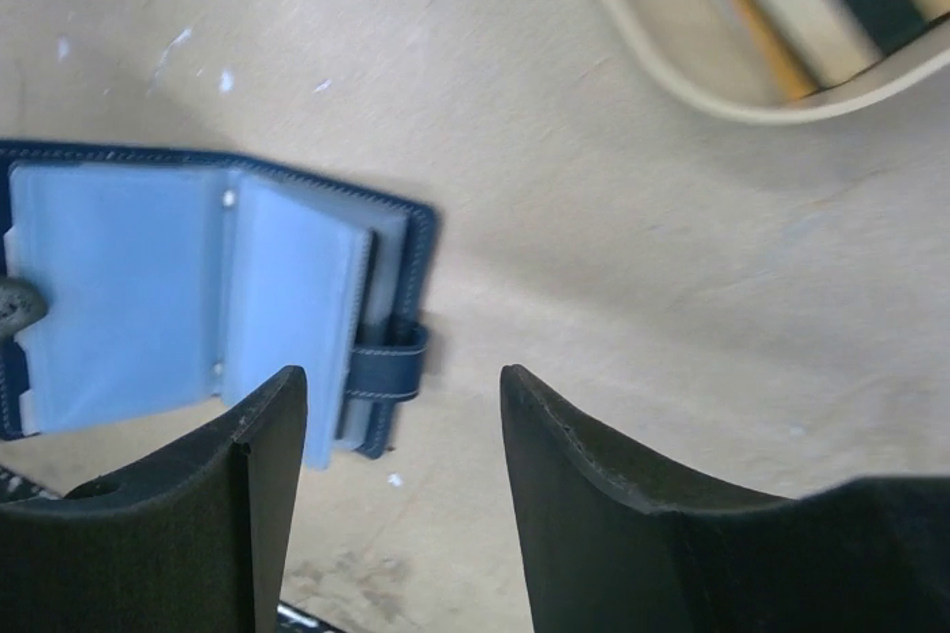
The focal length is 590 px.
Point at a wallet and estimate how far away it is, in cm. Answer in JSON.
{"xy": [223, 266], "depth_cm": 21.8}
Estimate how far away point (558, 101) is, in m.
0.18
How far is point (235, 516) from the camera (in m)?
0.09
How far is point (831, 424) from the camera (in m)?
0.18
